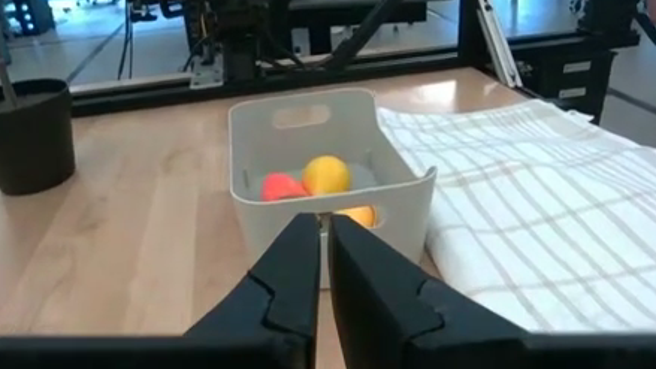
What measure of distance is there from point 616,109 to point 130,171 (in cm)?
282.4

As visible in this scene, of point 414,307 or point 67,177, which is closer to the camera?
point 414,307

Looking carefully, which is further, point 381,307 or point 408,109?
point 408,109

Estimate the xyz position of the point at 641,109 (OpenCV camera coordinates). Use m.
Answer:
(1.646, -0.399, 2.680)

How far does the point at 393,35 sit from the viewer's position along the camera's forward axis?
3.386ft

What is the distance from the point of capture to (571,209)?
39.1 centimetres

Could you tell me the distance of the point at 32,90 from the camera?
52.0 centimetres

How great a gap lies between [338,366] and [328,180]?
0.504 ft

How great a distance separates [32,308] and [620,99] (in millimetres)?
3142

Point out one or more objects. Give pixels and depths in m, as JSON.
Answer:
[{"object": "round lemon", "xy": [325, 174], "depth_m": 0.404}]

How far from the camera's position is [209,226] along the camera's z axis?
429 mm

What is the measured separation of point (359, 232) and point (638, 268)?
1.041 feet

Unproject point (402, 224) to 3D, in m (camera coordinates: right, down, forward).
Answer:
(0.048, 0.026, 0.323)

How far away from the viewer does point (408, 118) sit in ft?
1.926

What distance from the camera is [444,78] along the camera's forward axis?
29.61 inches

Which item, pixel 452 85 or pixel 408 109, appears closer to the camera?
pixel 408 109

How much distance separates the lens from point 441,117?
0.589 meters

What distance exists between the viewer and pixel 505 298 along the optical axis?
0.318 metres
